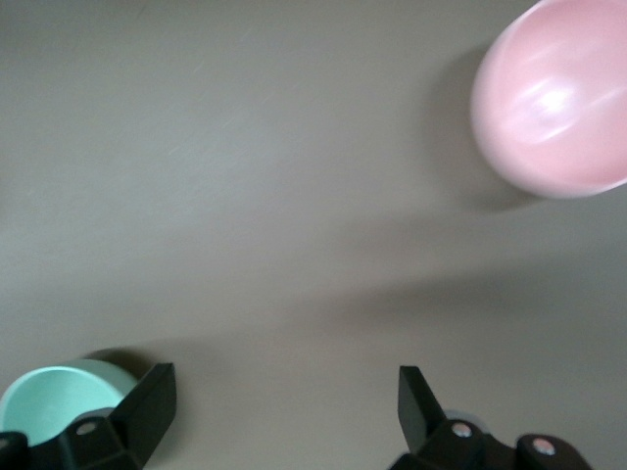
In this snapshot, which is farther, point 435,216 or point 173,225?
point 173,225

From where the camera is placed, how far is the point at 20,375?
0.393m

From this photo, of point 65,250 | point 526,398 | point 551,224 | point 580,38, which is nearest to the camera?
point 580,38

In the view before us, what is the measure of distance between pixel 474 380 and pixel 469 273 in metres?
0.099

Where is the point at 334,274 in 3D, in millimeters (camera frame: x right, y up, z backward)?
(17, -34, -341)

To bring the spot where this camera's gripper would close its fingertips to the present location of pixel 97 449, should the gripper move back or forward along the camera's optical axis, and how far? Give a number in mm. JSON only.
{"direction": "back", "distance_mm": 67}

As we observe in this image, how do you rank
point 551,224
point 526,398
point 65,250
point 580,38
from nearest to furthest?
point 580,38 < point 551,224 < point 526,398 < point 65,250

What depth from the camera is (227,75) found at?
328 millimetres

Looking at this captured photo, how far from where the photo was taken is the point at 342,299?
13.53 inches

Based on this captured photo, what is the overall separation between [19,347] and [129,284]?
0.146 m

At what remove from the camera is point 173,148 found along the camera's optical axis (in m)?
0.342

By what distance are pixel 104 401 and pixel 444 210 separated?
0.372m

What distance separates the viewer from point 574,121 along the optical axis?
0.959ft

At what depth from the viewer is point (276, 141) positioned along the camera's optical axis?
33.1 centimetres

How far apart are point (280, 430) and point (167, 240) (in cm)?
21.4

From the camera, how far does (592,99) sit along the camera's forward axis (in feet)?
0.944

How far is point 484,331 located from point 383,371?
0.097 metres

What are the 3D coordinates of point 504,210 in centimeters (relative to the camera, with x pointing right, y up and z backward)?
(15.8, 2.2, -31.7)

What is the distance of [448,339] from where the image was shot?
338 mm

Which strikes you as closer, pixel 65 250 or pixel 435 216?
pixel 435 216

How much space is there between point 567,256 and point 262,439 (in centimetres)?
32.8

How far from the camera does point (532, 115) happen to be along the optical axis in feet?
0.955

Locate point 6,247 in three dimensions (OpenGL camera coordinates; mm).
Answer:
(-309, -11, -375)

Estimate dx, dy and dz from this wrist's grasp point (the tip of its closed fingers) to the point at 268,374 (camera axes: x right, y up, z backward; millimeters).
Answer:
(-34, -72, -198)

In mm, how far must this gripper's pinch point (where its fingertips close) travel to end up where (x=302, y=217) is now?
190

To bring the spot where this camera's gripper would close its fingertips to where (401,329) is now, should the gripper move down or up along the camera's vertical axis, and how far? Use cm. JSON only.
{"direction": "down", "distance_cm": 2.4}

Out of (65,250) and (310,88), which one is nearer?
(310,88)
